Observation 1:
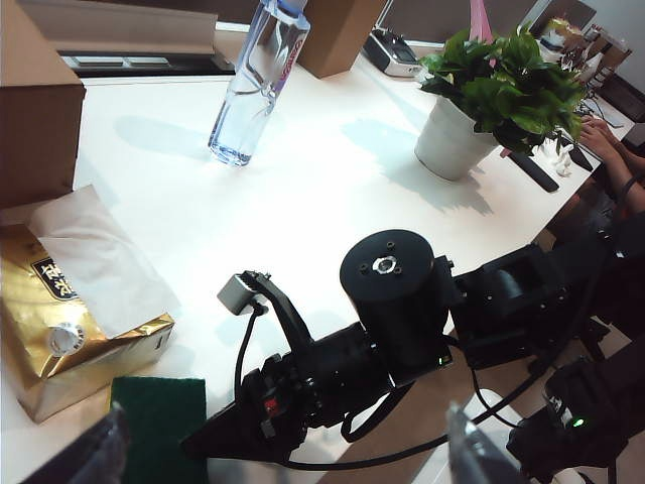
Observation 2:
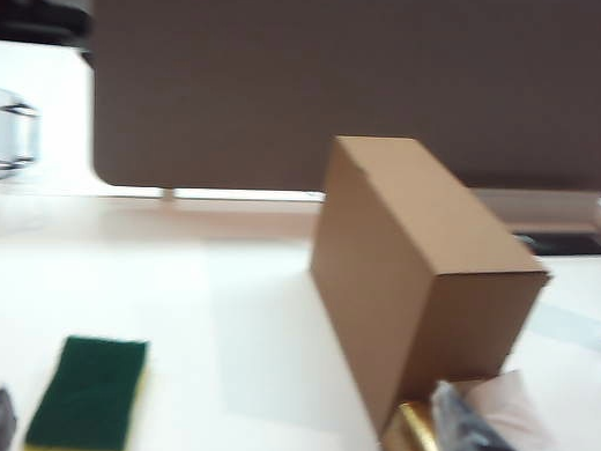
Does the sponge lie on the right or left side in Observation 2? left
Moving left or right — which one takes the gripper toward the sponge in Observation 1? left
